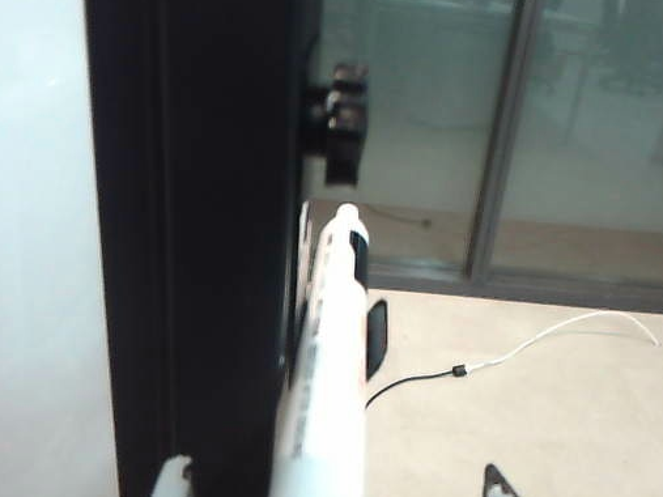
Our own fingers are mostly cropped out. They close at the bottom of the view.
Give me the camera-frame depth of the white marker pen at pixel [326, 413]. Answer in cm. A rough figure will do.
11
